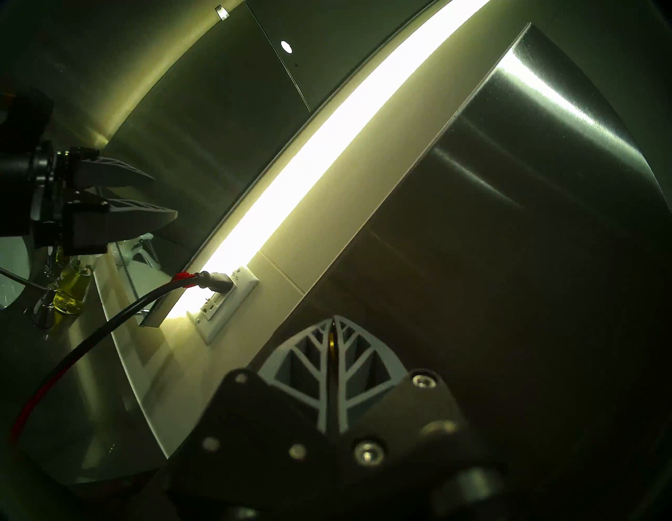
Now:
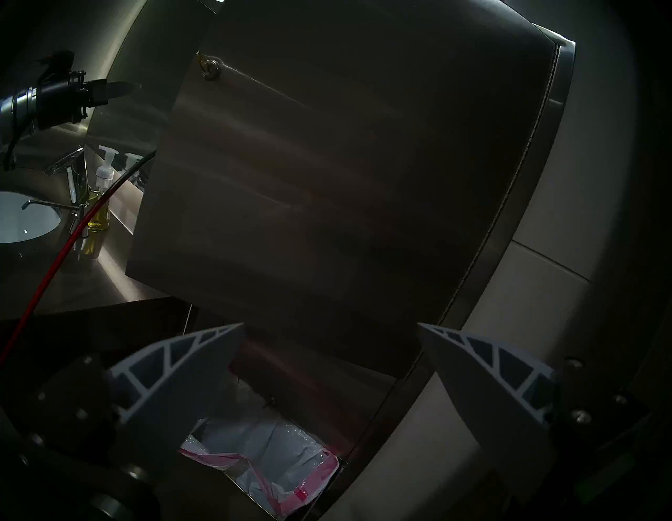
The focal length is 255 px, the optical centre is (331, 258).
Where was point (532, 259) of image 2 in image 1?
out of view
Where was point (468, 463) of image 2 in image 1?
out of view
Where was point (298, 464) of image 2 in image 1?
out of view
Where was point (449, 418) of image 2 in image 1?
out of view
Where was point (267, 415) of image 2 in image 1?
out of view
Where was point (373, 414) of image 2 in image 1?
out of view
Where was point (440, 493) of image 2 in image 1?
out of view
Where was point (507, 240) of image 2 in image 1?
out of view
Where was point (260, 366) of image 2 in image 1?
out of view
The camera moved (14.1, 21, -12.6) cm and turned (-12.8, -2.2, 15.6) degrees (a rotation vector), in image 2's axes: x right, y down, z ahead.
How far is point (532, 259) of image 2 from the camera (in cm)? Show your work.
In image 1: out of view, so can't triangulate
Depth ~ 27.7 cm
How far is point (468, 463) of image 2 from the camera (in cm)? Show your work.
In image 1: out of view, so can't triangulate
Depth ~ 29.9 cm
